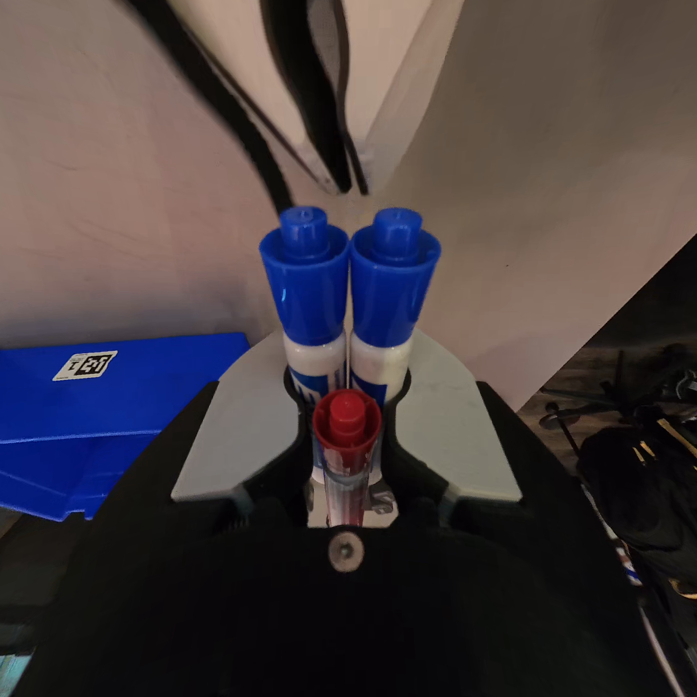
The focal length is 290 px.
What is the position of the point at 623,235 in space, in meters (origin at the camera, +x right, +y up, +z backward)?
(0.199, 0.082, -0.211)

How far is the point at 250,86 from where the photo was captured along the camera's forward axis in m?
0.06

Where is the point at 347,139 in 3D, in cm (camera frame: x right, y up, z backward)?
(0.0, 4.7, -6.5)

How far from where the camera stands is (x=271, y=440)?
73 millimetres

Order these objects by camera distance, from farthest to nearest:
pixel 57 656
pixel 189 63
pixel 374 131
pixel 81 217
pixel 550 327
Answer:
1. pixel 550 327
2. pixel 81 217
3. pixel 189 63
4. pixel 374 131
5. pixel 57 656

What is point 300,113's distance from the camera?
0.202 feet

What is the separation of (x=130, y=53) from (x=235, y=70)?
5.30 inches

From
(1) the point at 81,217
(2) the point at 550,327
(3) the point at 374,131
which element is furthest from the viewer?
(2) the point at 550,327

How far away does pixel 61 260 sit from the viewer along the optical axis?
8.28 inches

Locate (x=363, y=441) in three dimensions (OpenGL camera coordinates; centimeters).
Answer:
(0.4, -2.6, -8.1)

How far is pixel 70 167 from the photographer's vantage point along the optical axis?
0.551ft

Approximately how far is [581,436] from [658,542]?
1.38 metres

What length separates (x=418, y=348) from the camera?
0.342 ft

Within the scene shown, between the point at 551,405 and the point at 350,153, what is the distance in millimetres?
2244

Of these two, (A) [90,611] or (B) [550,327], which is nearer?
(A) [90,611]

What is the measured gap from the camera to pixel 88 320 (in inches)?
10.00

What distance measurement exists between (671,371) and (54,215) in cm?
229.1

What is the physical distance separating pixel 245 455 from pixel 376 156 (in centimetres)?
7.7

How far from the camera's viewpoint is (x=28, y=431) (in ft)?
0.65

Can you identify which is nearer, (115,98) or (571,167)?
(115,98)

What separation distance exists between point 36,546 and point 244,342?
108.2 cm

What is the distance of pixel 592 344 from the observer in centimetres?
35.2

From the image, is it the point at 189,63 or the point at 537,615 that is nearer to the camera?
the point at 537,615
